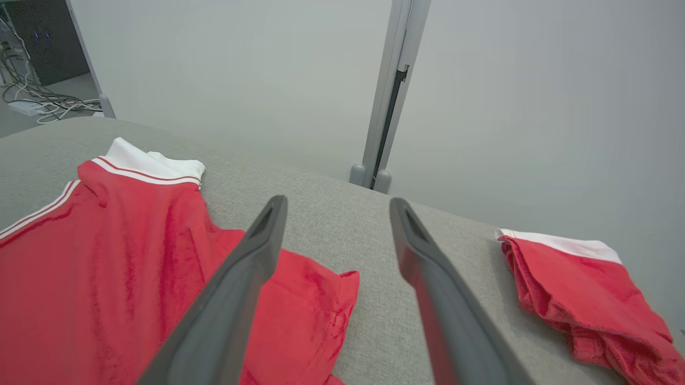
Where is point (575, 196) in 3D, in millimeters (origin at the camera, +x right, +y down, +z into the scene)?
(501, 17, 534)

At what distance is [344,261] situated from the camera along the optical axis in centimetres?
27.3

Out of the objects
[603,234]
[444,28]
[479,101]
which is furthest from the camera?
[603,234]

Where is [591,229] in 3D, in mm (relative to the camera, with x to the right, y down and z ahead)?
(560, 91, 554)

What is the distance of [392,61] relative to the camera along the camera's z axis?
0.528 metres

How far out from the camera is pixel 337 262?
0.888 ft

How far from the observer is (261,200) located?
338mm

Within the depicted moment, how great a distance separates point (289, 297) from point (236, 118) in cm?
64.5

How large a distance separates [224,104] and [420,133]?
53.3 centimetres

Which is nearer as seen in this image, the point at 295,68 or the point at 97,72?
the point at 295,68

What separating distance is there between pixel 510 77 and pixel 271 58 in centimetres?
50.3

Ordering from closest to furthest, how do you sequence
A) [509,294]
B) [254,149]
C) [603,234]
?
[509,294], [603,234], [254,149]

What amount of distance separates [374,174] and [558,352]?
0.511 metres

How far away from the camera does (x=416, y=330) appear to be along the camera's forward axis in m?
0.224

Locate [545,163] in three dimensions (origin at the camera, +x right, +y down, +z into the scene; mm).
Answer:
(425, -51, 524)

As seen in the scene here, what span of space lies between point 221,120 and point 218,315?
80.1 cm

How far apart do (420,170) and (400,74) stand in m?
0.225

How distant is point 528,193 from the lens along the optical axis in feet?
1.860

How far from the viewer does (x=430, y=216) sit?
0.369 meters

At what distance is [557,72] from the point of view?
43.9cm

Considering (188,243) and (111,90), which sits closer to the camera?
(188,243)

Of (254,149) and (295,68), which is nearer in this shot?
(295,68)

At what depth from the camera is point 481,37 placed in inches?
17.83
